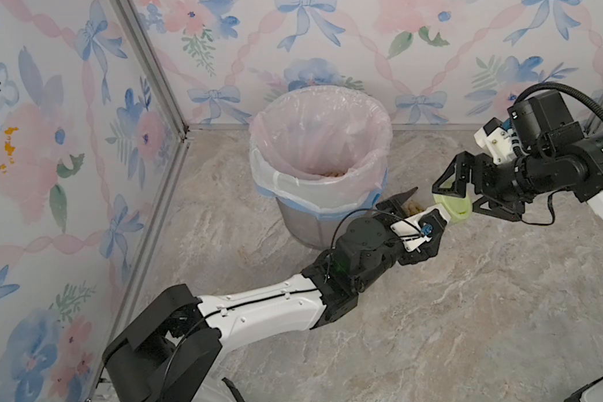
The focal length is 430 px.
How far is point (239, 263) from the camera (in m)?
0.968
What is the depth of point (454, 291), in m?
0.929
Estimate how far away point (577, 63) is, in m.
1.110
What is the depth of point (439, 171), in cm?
114.3
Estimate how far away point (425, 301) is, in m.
0.915
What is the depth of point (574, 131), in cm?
54.2
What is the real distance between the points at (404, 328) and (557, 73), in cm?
76.3
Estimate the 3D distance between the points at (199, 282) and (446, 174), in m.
0.607
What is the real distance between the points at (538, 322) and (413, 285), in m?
0.264
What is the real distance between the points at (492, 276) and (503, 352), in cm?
15.9
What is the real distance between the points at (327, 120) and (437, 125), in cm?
45.5
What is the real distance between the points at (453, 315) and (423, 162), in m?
0.419
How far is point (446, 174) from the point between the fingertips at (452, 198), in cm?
6.7
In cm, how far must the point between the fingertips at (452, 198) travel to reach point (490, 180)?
10.3
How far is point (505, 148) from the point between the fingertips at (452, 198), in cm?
11.8
